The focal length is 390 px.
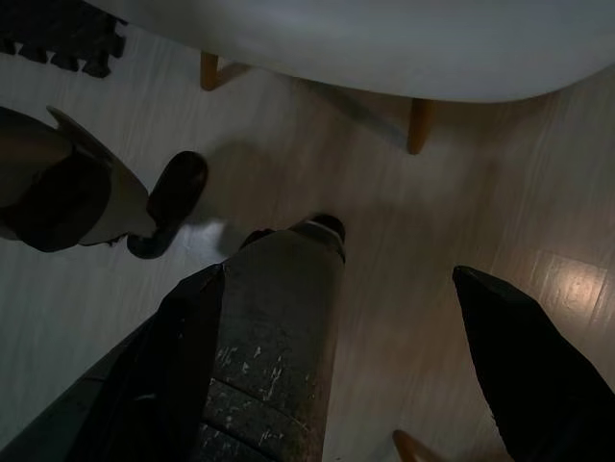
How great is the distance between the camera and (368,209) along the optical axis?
595 millimetres

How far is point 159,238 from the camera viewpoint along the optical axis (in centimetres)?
60.1

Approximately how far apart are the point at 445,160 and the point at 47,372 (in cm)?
73.0

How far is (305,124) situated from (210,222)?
210 millimetres

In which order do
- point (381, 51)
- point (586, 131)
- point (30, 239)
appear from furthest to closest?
point (586, 131) > point (30, 239) > point (381, 51)

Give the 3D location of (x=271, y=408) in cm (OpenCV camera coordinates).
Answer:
(-1.0, 5.2, 11.2)

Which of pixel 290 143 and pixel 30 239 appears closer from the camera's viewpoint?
pixel 30 239

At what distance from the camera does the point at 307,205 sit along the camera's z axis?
1.965 feet

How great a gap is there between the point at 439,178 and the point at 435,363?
28.1cm

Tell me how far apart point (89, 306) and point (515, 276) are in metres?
0.683

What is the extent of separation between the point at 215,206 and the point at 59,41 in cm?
35.1

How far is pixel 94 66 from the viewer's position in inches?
23.71

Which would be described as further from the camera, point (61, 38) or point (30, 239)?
point (61, 38)

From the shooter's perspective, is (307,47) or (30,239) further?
(30,239)

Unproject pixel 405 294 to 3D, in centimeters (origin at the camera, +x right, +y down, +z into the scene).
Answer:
(15.0, 10.3, 59.5)

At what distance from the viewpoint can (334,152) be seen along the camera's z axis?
0.594 meters

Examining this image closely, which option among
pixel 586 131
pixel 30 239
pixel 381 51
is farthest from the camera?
pixel 586 131

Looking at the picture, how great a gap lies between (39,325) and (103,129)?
1.132ft

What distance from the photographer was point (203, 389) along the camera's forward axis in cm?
8.7

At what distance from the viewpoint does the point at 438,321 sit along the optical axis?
0.594m

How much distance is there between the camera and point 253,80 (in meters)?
0.596

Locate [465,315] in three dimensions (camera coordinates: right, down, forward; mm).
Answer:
(44, 25, 107)

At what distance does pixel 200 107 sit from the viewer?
1.969 feet
